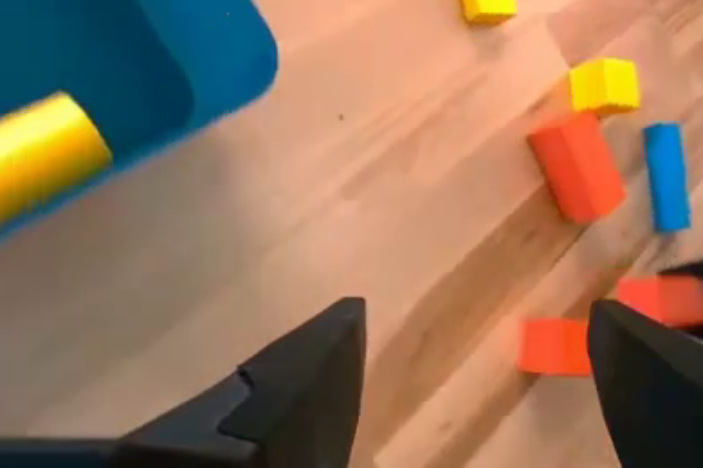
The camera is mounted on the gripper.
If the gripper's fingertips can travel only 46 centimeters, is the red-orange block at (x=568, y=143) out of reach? Nope
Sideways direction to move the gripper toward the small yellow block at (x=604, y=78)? Right
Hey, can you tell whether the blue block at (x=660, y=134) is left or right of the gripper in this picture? Right
